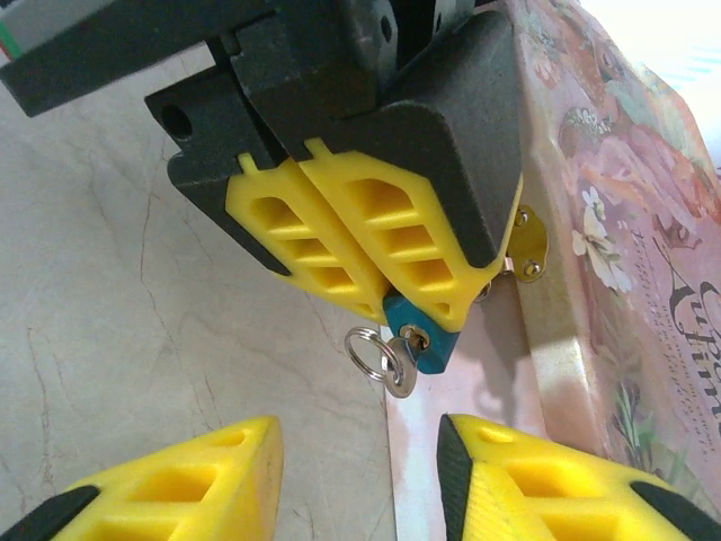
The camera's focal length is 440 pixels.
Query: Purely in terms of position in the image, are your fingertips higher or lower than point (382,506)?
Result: higher
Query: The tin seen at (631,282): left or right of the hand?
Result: right
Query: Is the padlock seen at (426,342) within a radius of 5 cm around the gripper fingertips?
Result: yep
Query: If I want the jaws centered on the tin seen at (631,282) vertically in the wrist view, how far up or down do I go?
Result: up: 0.8 cm
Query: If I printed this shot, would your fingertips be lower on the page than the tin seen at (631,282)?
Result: yep
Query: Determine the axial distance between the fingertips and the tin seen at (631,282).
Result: 5.6 cm
